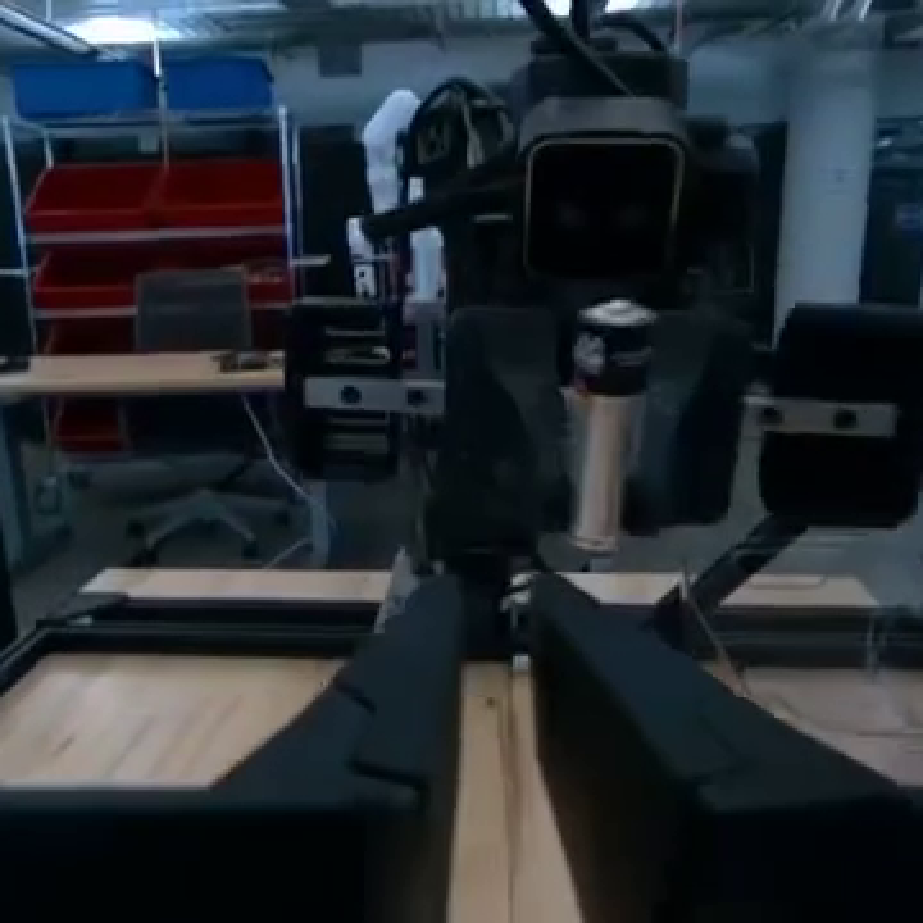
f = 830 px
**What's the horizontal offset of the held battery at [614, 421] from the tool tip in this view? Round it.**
Probably 3 centimeters right.

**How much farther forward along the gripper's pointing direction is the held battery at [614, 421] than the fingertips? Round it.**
Looks like 6 centimeters.

